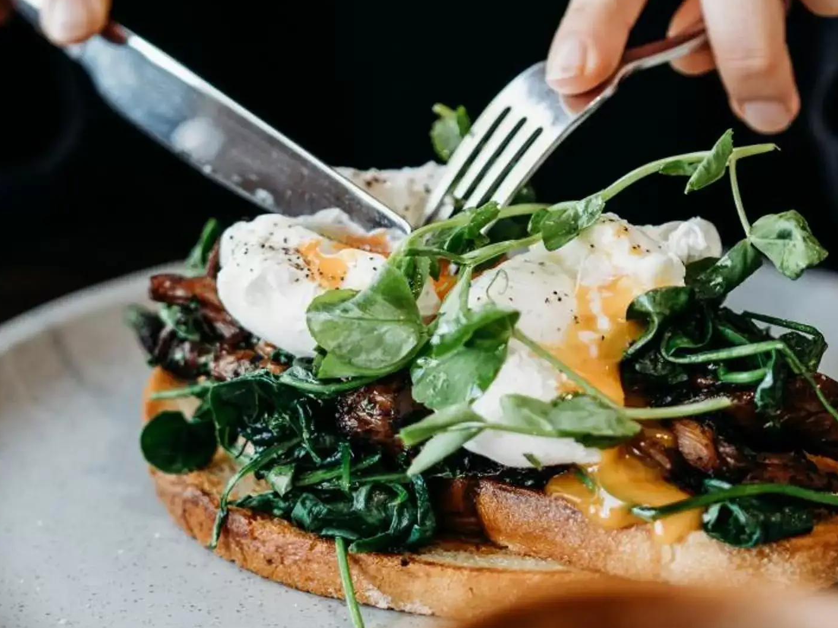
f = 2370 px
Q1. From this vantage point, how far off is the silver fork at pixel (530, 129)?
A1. Around 0.539 metres.

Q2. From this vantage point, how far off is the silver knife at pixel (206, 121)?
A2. Around 0.555 metres.

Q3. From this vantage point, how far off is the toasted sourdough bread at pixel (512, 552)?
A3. Around 0.497 metres.

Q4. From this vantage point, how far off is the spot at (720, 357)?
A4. Around 0.470 metres.

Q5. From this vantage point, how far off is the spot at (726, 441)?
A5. Around 0.477 metres.

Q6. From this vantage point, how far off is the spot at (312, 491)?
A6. Around 0.499 metres.

